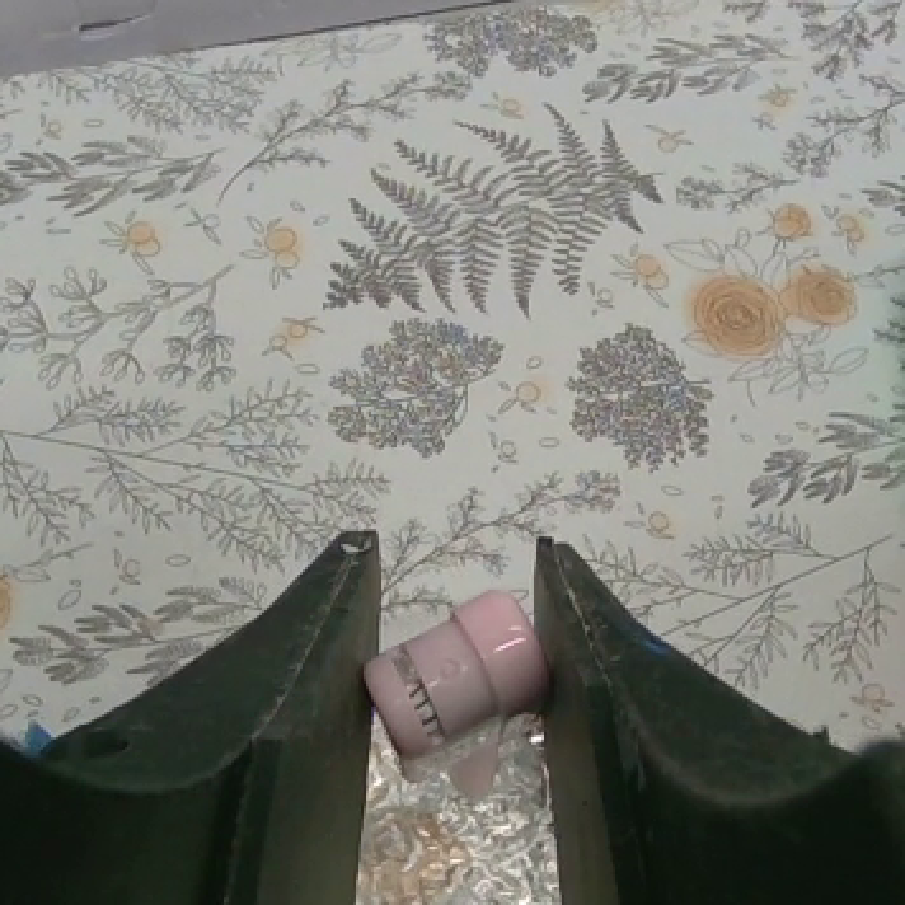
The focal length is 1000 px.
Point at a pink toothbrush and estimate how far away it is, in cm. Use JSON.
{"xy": [466, 669], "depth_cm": 12.3}
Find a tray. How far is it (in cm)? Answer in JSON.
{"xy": [451, 891], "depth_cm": 32.8}
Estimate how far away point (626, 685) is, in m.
0.090
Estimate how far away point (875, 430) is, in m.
0.407
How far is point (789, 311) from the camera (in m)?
0.425
